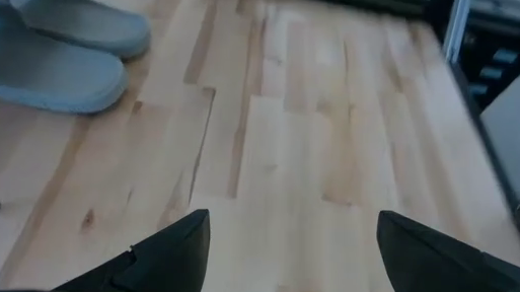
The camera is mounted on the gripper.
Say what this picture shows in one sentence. It shows a gripper's two dark fingers over a light wooden surface, with rounded blue-grey objects at the upper left.
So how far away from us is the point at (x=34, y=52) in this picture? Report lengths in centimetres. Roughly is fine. approx. 39 cm
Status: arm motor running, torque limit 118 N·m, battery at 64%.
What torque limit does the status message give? 118 N·m
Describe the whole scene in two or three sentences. A pale wooden surface made of joined strips fills most of the view, with two dark gripper fingers reaching in from the bottom edge. At the upper left are rounded, blue-grey objects that look like the ends of a pair of slides or sandals. The upper right corner is dark, with some blurry equipment or structure beyond the edge of the surface.
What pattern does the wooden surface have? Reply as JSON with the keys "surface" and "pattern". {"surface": "wood", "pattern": "joined strips in lighter and darker tones"}
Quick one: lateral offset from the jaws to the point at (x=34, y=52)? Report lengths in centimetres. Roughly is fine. left: 29 cm
